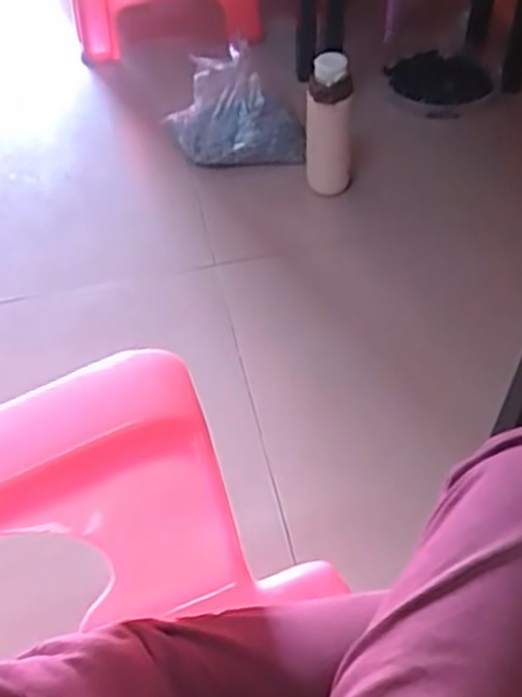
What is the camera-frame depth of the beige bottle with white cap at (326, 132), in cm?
116.6
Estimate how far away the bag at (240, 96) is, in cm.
124.8
